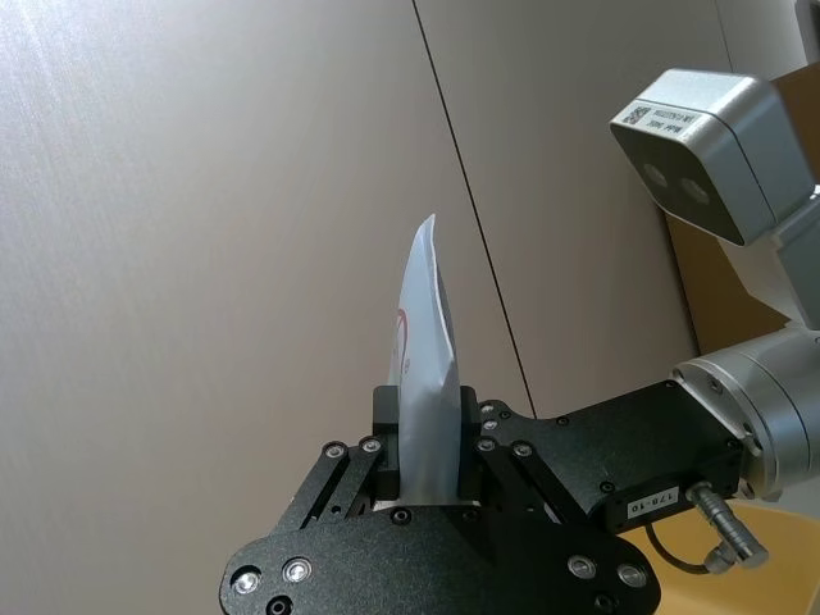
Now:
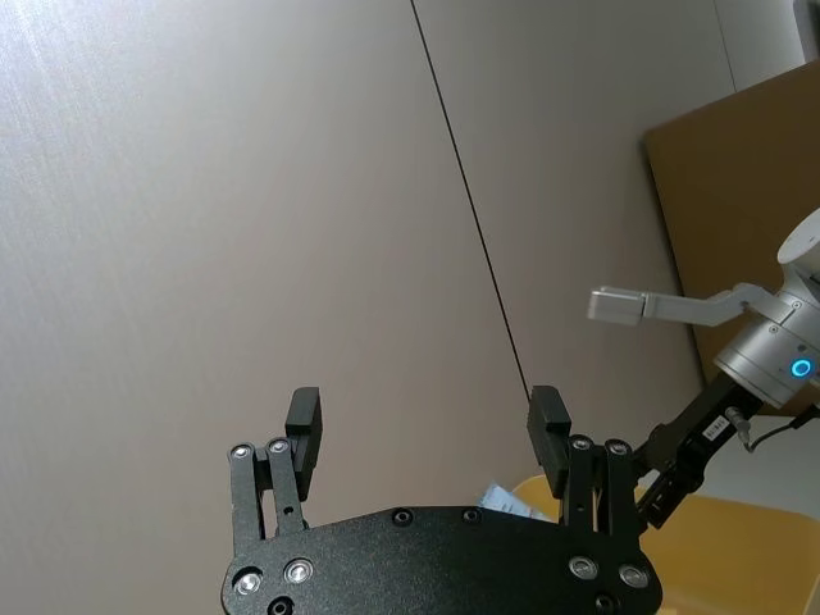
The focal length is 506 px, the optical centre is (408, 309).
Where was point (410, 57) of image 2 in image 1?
[411, 56]
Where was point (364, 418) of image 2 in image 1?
[366, 416]
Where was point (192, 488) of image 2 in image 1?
[196, 486]
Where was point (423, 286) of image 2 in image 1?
hidden
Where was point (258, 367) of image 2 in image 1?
[260, 366]
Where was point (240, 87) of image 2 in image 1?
[242, 88]
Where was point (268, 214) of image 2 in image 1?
[270, 214]
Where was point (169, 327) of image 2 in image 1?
[173, 327]
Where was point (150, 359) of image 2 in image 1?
[154, 358]
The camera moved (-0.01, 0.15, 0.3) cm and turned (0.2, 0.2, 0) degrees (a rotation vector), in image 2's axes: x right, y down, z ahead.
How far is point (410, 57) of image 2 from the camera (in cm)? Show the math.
Match in image 1: (411, 56)
Lens distortion: small
Without the rotation = (411, 56) rotated by (-0.2, -0.2, 0) degrees = (409, 58)
Shift in x = 409 − 410 = -1 px, too small to triangulate
Depth by eye ≈ 57.6 cm
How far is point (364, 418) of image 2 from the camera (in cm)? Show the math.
Match in image 1: (366, 416)
Lens distortion: small
Without the rotation = (366, 416) rotated by (-0.2, -0.2, 0) degrees = (364, 418)
Shift in x = 364 − 364 = 0 px, too small to triangulate
Depth by eye ≈ 49.5 cm
